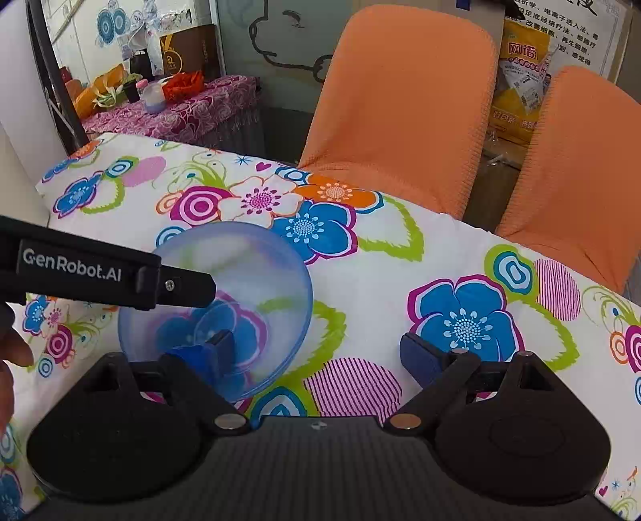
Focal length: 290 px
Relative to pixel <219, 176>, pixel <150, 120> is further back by 0.690m.
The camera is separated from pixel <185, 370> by 0.076m.
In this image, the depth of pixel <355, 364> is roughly 0.158m.
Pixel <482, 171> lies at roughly 0.735m from the camera.
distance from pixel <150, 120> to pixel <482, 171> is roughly 1.204m
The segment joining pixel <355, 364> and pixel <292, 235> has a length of 0.105m.
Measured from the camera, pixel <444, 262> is 0.201m away.
